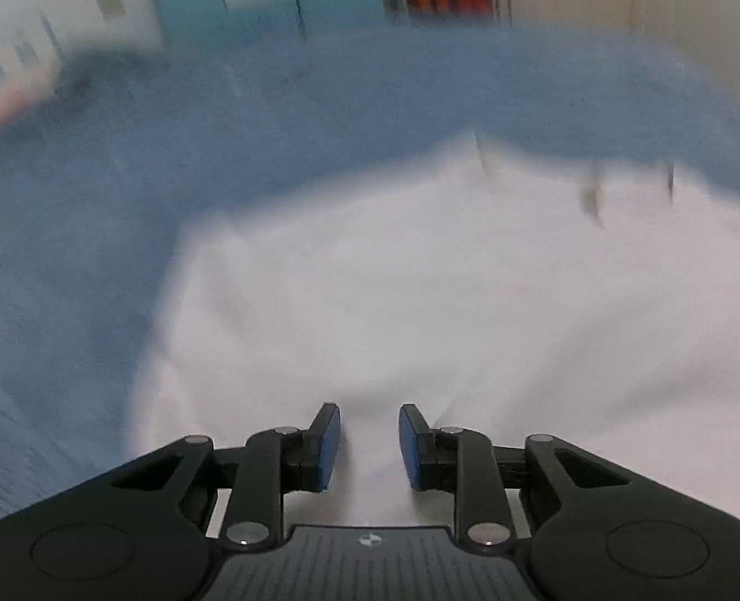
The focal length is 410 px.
Along the camera's viewing axis, pixel [355, 170] is 30 cm out.
Pixel [250, 506] is at a depth of 6 cm.
Relative to the camera, pixel [635, 302] sits at a depth of 17 cm.
Between pixel [378, 338] and pixel [565, 169], the one that comes first in depth is pixel [378, 338].
The actual distance between pixel [250, 506] and pixel [378, 338] is close to 13 cm.
The Euclidean distance from pixel [355, 170] to pixel [248, 382] measures 18 cm.
